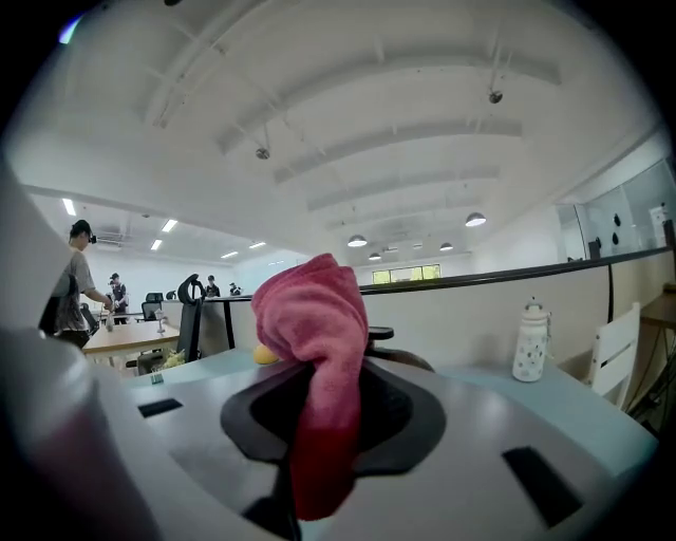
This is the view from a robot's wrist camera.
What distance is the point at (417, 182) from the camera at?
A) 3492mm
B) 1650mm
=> A
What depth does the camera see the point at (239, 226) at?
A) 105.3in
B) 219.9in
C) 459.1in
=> A
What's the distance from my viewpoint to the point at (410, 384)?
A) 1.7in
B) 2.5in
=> B
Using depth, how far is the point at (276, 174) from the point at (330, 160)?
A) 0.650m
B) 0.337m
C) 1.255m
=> C
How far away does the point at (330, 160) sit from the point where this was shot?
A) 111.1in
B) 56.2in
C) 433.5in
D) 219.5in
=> A
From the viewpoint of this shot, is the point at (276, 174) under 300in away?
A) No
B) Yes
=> B
